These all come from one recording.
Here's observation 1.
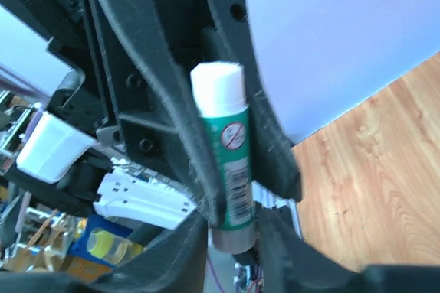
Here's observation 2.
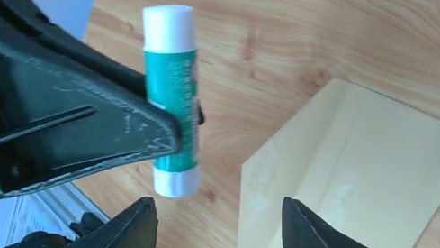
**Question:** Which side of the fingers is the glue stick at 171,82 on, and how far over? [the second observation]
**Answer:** 1.1 centimetres left.

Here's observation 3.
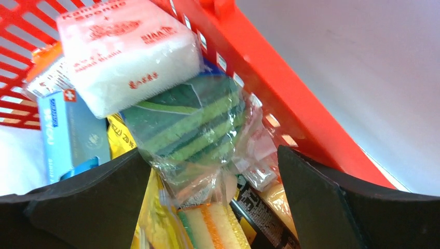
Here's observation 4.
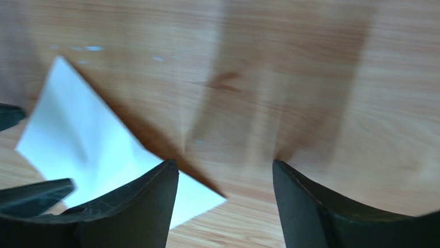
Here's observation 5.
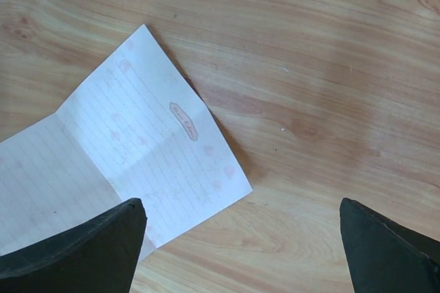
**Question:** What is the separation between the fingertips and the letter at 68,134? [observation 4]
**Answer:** I'd put it at 11.4 centimetres.

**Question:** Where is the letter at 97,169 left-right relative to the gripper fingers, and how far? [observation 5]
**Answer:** Approximately 11.6 centimetres left.

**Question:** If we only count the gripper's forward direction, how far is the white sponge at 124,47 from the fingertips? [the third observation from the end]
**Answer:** 2.6 centimetres forward.

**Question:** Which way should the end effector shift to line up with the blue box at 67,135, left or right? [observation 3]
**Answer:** Left, no doubt.

